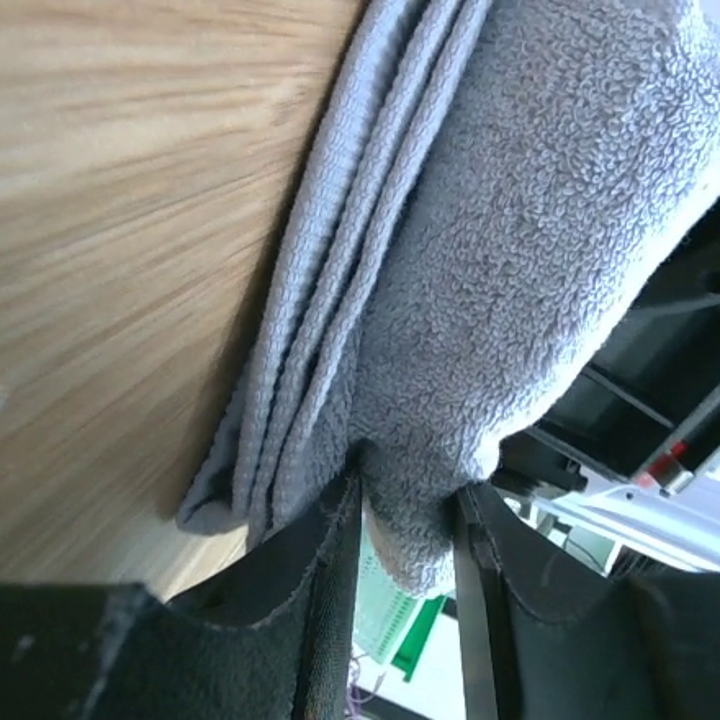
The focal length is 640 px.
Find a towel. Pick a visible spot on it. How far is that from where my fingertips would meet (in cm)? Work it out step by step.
Where the fingertips would meet: pixel (410, 475), depth ≈ 14.9 cm
Towel: pixel (516, 154), depth ≈ 11.6 cm
Ahead = object depth - fingertip depth = 11.6 - 14.9 = -3.3 cm
Right of the fingertips ≈ 2.0 cm
Down from the fingertips ≈ -6.2 cm
Straight-line distance = sqrt(ahead^2 + right^2 + down^2) = sqrt((-3.3)^2 + 2.0^2 + (-6.2)^2) = 7.3 cm
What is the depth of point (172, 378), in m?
0.09
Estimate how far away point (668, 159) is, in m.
0.11
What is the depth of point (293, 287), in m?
0.11
